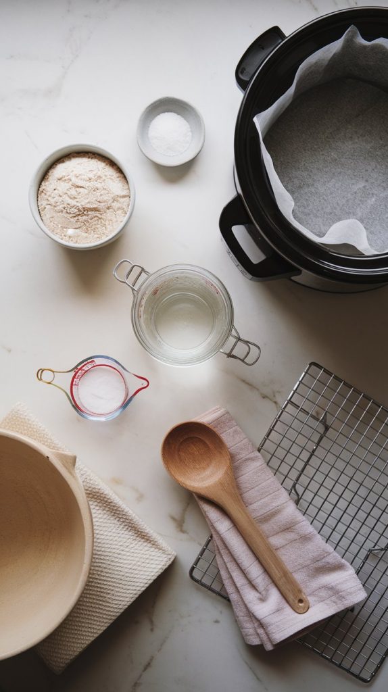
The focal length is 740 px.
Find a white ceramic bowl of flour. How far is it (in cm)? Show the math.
Position in the image: (43, 171)
Endpoints: (53, 152), (107, 243)
Size in the image = √((107 - 53)² + (243 - 152)²) = 106 px
Real size ≈ 12.7 cm
Distance from the camera = focal length · real size / size in the image = 740 · 12.7 / 106 = 88.7 cm
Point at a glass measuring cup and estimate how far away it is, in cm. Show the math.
Position in the image: (184, 315)
Endpoints: (115, 269), (256, 362)
Size in the image = √((256 - 115)² + (362 - 269)²) = 169 px
Real size ≈ 20.8 cm
Distance from the camera = focal length · real size / size in the image = 740 · 20.8 / 169 = 91.1 cm
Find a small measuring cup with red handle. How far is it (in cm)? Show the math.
Position in the image: (96, 386)
Endpoints: (38, 378), (146, 388)
Size in the image = √((146 - 38)² + (388 - 378)²) = 108 px
Real size ≈ 13.5 cm
Distance from the camera = focal length · real size / size in the image = 740 · 13.5 / 108 = 92.5 cm
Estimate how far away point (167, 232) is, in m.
0.93
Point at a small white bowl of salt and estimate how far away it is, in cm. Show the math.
Position in the image: (171, 132)
Endpoints: (160, 98), (180, 165)
Size in the image = √((180 - 160)² + (165 - 98)²) = 70 px
Real size ≈ 8.7 cm
Distance from the camera = focal length · real size / size in the image = 740 · 8.7 / 70 = 92.0 cm
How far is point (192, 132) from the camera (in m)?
0.92
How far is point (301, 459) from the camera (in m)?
0.92
